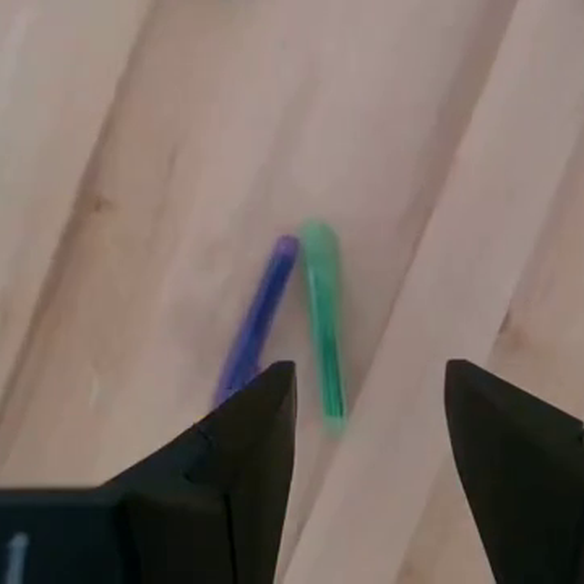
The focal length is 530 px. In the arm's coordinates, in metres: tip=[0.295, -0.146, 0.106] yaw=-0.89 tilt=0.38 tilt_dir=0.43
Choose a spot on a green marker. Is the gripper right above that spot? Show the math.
Green marker: pixel (323, 325)
Where the gripper would land: (326, 347)
Error right in the image ≈ -0.002 m
Error up in the image ≈ 0.009 m
Image right, in the arm's axes = (cos(yaw), sin(yaw)) = (cos(-0.89), sin(-0.89)) = (0.629, -0.777)
Image up, in the arm's axes = (-sin(yaw), cos(yaw)) = (0.777, 0.629)
Move = error right · image right + error up · image up = -0.002 · (0.629, -0.777) + 0.009 · (0.777, 0.629) = (0.006, 0.007) m
Goal = tip + move = (0.295, -0.146) + (0.006, 0.007) = (0.301, -0.139) m
Length of the move = √(0.006² + 0.007²) = 0.009 m
Lined up (within 0.02 m)? 0.009 < 0.02, so yes
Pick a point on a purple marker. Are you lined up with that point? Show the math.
Purple marker: pixel (255, 317)
Where the gripper would land: (326, 347)
Error right in the image ≈ -0.030 m
Error up in the image ≈ 0.013 m
Image right, in the arm's axes = (cos(yaw), sin(yaw)) = (cos(-0.89), sin(-0.89)) = (0.629, -0.777)
Image up, in the arm's axes = (-sin(yaw), cos(yaw)) = (0.777, 0.629)
Move = error right · image right + error up · image up = -0.030 · (0.629, -0.777) + 0.013 · (0.777, 0.629) = (-0.009, 0.031) m
Goal = tip + move = (0.295, -0.146) + (-0.009, 0.031) = (0.286, -0.115) m
Length of the move = √((-0.009)² + 0.031²) = 0.032 m
Lined up (within 0.02 m)? 0.032 ≥ 0.02, so no
